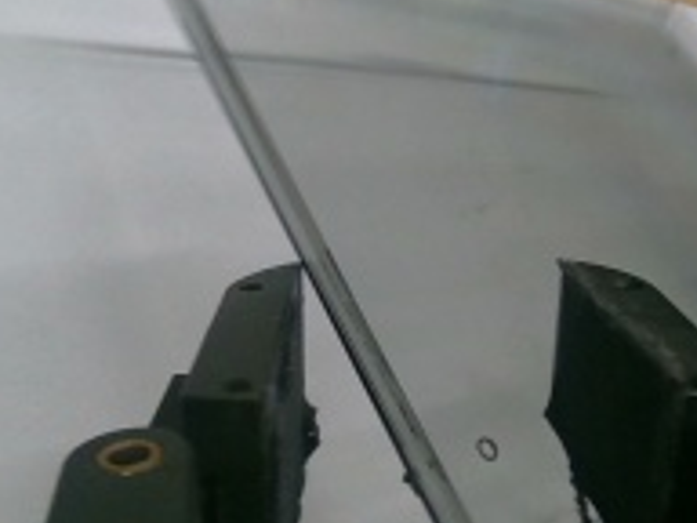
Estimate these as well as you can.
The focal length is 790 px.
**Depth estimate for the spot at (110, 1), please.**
0.17 metres

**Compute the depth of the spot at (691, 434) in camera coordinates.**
0.07 metres

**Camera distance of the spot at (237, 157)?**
0.16 metres

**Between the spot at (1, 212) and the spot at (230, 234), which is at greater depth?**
The spot at (230, 234)

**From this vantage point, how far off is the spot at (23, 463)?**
0.11 metres

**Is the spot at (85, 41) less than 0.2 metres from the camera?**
Yes

